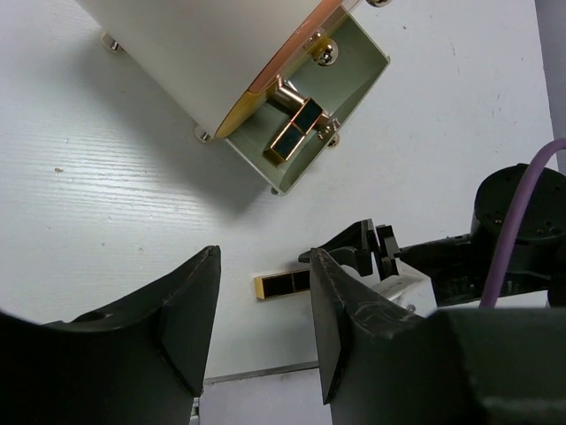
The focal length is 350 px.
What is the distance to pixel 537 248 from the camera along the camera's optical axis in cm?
21.3

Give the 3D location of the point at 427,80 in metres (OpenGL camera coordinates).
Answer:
(0.242, 0.217, -0.551)

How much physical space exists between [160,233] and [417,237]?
0.353 metres

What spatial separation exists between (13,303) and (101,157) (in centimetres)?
15.0

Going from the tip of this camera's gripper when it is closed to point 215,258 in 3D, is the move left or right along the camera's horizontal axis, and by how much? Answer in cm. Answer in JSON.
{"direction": "left", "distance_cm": 1.9}

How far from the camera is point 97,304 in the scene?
322 millimetres

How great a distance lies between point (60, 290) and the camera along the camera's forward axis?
0.311 metres

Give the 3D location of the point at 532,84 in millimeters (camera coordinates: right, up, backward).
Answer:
(511, 261, -683)

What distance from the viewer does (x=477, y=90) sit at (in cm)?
60.4

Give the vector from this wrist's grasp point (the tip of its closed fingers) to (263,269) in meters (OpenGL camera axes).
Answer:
(-0.010, -0.044, -0.245)

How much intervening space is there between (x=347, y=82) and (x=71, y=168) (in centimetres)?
29.5

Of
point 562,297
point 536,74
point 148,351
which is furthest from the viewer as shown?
point 536,74

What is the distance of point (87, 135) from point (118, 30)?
4.54 inches

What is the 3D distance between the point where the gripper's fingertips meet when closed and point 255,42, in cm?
12.2

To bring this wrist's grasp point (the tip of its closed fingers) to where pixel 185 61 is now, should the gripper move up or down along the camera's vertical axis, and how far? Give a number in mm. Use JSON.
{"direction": "up", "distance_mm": 120}

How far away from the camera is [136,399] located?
69 mm

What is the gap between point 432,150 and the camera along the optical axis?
53.4 centimetres

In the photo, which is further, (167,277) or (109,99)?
(109,99)

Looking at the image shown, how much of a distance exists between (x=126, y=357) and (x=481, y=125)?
68.2 cm

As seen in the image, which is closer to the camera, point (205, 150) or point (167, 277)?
point (167, 277)

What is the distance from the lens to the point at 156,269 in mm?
347

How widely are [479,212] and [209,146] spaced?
0.273 meters

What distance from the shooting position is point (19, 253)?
302mm

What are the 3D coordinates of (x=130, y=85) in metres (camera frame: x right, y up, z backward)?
(-0.152, 0.135, -0.358)

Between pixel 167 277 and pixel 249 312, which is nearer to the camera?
pixel 167 277

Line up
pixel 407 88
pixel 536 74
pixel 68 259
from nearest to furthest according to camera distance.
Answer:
pixel 68 259, pixel 407 88, pixel 536 74

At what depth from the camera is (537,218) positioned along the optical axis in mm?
209
